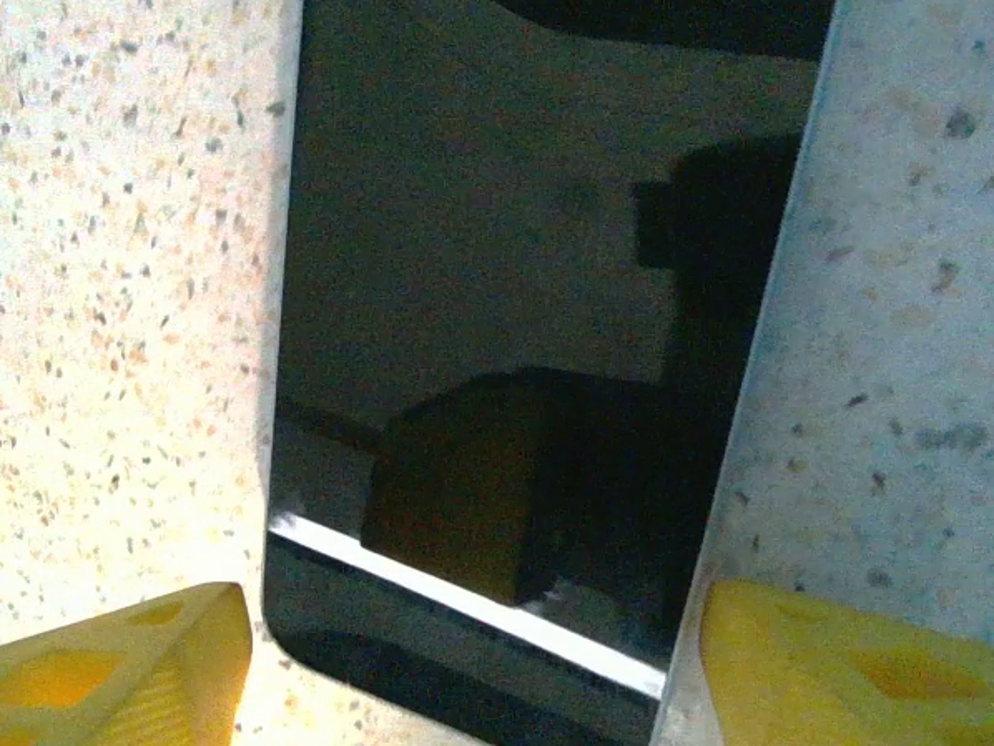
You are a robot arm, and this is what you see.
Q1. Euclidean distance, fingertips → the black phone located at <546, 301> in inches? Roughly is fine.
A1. The fingertips are 2 inches from the black phone located at <546, 301>.

